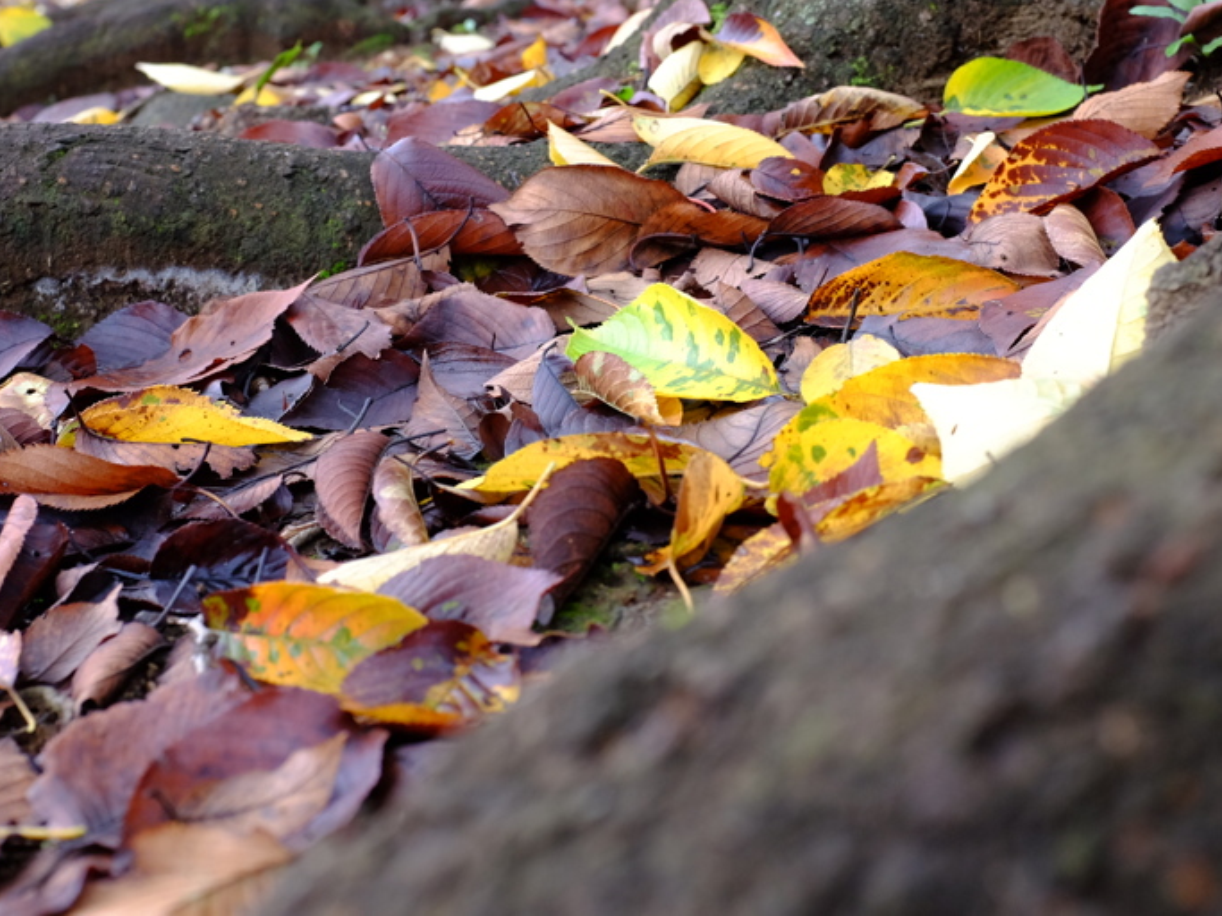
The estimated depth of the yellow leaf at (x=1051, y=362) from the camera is 57.7 cm.
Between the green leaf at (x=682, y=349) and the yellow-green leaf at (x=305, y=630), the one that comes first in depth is the yellow-green leaf.
